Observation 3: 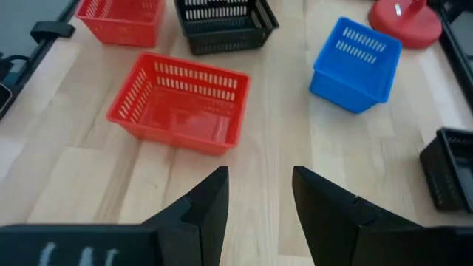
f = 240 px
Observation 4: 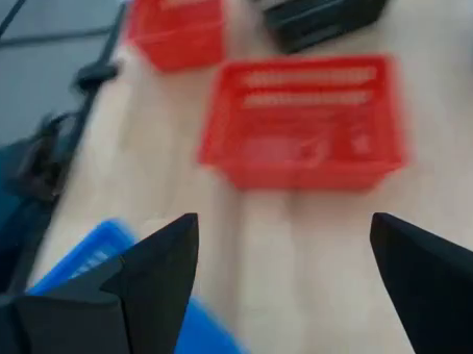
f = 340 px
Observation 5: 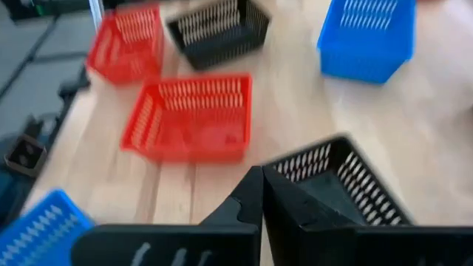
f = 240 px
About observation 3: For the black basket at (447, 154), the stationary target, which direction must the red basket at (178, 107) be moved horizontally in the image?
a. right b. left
a
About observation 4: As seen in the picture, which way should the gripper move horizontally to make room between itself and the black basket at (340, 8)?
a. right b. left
b
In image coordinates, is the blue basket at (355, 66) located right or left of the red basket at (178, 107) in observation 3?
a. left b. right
b
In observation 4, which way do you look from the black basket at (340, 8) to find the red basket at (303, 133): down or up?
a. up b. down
b
